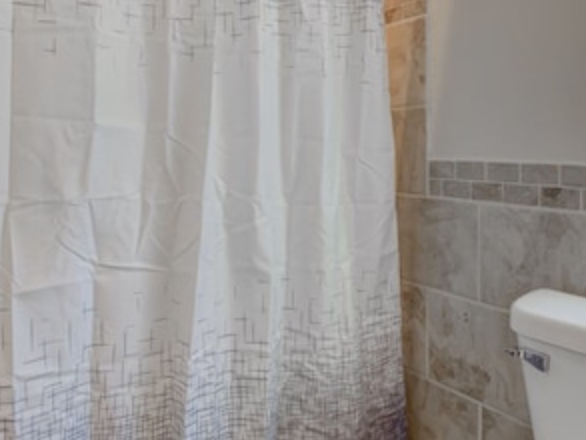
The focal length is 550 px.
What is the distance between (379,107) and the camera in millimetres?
1392

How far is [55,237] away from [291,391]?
2.21ft

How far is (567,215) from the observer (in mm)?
1154

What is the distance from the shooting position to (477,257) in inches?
52.8

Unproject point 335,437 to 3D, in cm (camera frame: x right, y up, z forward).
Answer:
(10, -52, 145)

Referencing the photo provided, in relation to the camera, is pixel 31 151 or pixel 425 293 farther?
pixel 425 293

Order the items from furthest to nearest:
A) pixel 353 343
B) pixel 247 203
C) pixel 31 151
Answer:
1. pixel 353 343
2. pixel 247 203
3. pixel 31 151

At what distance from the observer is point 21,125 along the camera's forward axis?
3.26 feet

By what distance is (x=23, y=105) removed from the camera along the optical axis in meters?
0.99

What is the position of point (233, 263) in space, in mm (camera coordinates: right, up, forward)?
(-131, -86, 1233)

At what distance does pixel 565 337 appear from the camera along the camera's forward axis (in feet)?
3.31

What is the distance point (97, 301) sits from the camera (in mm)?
1116

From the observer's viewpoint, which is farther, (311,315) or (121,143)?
(311,315)

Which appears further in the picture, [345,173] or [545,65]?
[345,173]

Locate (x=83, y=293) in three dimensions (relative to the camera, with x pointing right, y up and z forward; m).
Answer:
(-0.40, -0.13, 1.09)

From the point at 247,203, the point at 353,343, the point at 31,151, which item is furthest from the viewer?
the point at 353,343

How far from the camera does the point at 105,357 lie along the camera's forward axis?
1.14 metres

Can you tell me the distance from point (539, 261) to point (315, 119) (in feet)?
1.92

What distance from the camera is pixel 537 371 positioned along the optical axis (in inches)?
42.7

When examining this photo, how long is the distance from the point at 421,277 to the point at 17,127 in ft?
3.41

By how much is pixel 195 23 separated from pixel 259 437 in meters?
0.92

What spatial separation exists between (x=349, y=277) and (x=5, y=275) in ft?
2.55

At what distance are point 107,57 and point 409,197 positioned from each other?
0.87 m
